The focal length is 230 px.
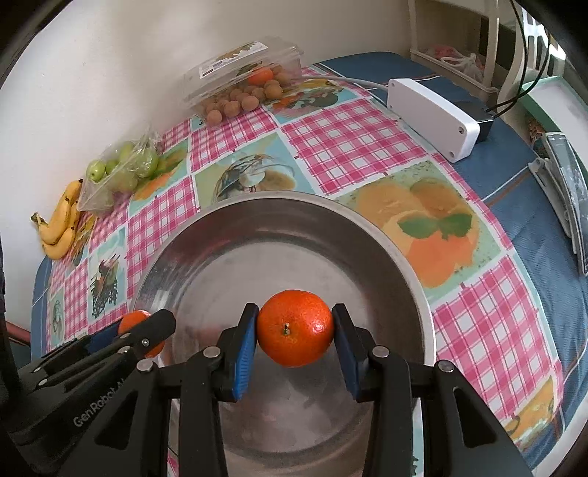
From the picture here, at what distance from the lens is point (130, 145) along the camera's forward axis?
306 mm

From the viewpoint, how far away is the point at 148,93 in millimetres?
273

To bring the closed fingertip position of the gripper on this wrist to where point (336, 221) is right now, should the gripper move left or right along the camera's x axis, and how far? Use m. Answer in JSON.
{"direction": "right", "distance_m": 0.029}

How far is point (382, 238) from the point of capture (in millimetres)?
134

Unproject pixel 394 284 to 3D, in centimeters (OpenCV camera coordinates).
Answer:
(6.3, 2.0, 12.9)

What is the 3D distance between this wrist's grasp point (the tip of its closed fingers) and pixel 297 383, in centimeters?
5.8

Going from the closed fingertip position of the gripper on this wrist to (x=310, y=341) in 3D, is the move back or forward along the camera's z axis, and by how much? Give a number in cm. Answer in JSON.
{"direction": "back", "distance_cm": 3.1}

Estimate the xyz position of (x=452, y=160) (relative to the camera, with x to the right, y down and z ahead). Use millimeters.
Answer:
(163, -94, 173)

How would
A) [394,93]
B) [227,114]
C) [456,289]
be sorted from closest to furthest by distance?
[456,289], [394,93], [227,114]

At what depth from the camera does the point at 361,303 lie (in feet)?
0.49

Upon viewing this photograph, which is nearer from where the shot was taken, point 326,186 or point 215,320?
point 215,320

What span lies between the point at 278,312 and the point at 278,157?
182mm

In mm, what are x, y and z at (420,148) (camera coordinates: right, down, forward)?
(134, -109, 192)

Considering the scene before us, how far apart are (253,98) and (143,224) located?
0.24 m

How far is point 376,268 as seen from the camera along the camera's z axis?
14.0 centimetres

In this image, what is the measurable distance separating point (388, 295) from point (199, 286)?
15.6cm

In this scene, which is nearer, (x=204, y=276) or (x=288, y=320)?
(x=288, y=320)

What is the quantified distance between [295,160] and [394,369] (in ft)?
0.69

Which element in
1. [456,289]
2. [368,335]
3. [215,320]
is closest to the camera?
[368,335]

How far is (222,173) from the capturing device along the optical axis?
24.1 centimetres

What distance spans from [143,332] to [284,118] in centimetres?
27.6

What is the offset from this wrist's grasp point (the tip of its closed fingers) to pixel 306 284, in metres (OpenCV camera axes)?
(0.009, -0.012, 0.039)

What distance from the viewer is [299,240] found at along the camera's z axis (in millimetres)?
178

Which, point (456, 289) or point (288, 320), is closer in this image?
point (288, 320)

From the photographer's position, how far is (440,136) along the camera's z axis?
6.83 inches

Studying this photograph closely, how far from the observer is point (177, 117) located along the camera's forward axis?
1.113 feet
